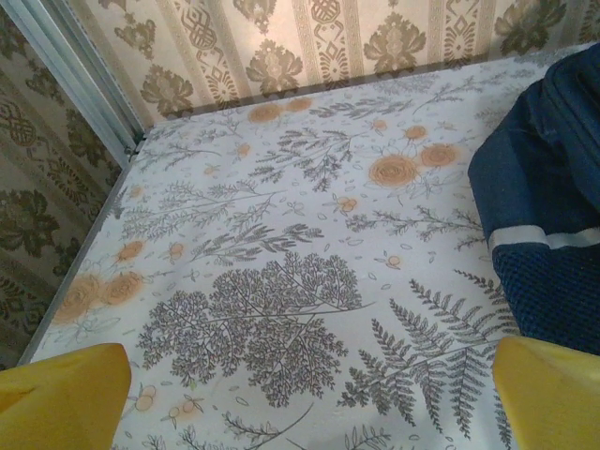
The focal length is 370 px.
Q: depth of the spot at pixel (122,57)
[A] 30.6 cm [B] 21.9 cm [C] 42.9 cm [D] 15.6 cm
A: [C] 42.9 cm
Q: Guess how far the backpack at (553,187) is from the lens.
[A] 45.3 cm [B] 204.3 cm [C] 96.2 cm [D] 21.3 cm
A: [D] 21.3 cm
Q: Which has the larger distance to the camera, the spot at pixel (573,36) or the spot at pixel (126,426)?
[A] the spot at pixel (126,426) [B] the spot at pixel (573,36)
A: [B] the spot at pixel (573,36)
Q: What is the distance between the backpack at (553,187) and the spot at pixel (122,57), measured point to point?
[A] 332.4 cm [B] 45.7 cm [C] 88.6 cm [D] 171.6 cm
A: [B] 45.7 cm
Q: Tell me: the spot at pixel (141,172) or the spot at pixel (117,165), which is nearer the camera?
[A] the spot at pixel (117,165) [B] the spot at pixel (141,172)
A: [B] the spot at pixel (141,172)
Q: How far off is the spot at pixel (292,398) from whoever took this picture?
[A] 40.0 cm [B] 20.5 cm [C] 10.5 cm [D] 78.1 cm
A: [B] 20.5 cm
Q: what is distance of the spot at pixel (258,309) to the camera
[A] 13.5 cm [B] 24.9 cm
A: [B] 24.9 cm
